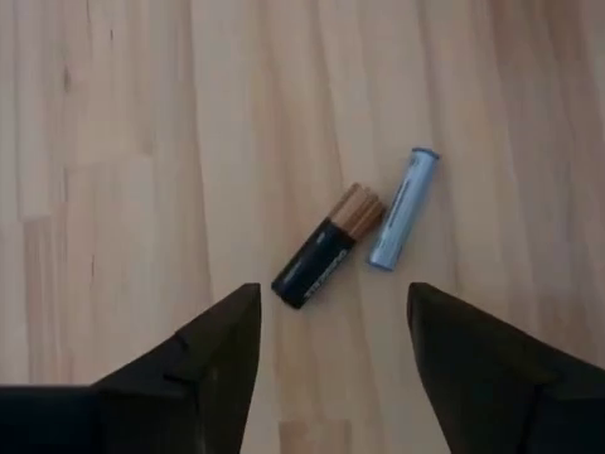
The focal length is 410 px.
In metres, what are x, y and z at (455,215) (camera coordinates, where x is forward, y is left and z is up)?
(0.136, -0.051, 0.004)

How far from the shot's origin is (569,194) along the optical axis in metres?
0.128

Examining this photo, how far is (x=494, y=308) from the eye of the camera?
0.428 ft

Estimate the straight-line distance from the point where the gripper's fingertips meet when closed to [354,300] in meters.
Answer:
0.034

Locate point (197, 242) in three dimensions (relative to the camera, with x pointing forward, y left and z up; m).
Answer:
(0.157, 0.041, -0.006)

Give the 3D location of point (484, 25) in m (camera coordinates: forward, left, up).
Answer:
(0.139, -0.062, 0.068)

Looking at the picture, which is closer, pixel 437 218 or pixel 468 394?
pixel 468 394

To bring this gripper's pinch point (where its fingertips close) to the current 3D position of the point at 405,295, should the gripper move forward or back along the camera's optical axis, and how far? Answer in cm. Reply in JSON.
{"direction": "forward", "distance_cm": 2.8}

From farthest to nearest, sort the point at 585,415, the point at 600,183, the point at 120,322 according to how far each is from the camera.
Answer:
the point at 120,322, the point at 600,183, the point at 585,415

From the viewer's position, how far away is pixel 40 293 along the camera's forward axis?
0.173 metres

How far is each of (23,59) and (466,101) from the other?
19.6cm

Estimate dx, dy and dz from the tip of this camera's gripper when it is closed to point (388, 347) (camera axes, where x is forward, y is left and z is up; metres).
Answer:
(0.028, -0.021, -0.020)

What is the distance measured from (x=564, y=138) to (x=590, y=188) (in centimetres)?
1.8

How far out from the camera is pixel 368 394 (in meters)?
0.137

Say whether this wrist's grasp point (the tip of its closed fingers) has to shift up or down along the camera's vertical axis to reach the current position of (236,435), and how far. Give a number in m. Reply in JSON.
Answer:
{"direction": "down", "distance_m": 0.022}

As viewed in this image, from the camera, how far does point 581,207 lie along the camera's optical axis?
0.417ft

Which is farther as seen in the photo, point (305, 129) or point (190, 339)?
point (305, 129)

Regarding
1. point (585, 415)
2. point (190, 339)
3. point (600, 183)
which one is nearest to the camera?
point (585, 415)

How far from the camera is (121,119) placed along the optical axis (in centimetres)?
17.1

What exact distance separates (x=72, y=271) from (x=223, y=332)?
5.01 inches

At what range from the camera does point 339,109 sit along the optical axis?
0.149 meters

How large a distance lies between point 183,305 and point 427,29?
0.442 feet

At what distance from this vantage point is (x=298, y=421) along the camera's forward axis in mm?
142

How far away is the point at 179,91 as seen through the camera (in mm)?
165

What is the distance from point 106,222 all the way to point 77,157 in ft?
0.110

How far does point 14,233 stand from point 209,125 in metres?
0.105

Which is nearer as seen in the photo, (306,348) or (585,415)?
(585,415)
